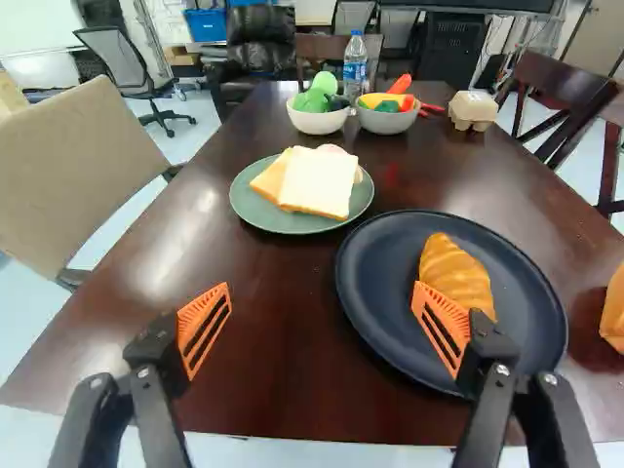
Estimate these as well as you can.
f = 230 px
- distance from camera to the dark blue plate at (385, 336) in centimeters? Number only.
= 23.7
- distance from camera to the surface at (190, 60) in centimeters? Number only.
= 296.5
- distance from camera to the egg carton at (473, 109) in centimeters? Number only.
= 59.4
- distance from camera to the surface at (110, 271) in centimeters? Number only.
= 31.0
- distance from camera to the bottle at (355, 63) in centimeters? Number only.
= 61.6
